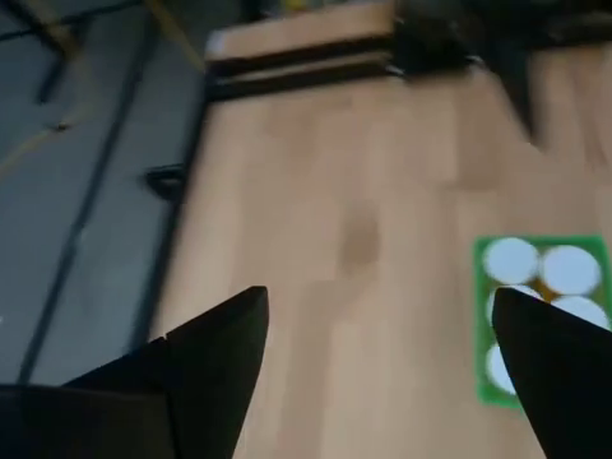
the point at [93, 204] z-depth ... 2.1 m.
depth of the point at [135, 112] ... 2.3 m.
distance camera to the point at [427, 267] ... 0.5 m.
